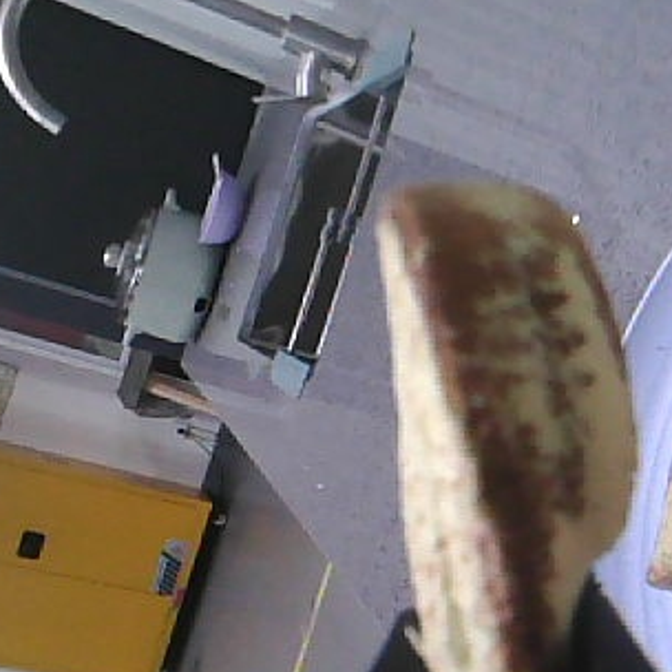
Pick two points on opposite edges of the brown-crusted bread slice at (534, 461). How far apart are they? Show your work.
Real size ≈ 2.1 cm
Endpoints: (401, 474), (635, 453)
Size in pixels = √((635 − 401)² + (474 − 453)²) = 235 px
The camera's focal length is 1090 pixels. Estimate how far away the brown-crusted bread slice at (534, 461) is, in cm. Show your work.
Depth = focal length × real size ÷ size in pixels = 1090 × 2.1 ÷ 235 = 9.7 cm
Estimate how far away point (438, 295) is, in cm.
9.6
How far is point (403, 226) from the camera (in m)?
0.103
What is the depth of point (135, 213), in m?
2.076
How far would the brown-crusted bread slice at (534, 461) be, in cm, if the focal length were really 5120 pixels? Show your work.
Depth = focal length × real size ÷ size in pixels = 5120 × 2.1 ÷ 235 = 45.8 cm
